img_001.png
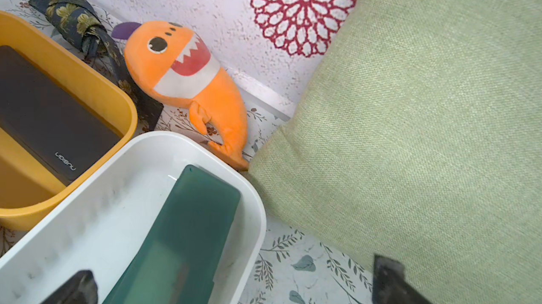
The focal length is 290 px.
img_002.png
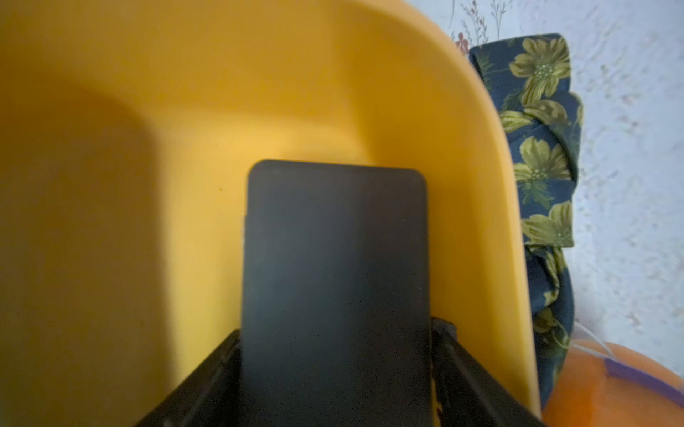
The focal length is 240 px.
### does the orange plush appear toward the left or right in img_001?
left

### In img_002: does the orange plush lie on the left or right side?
right

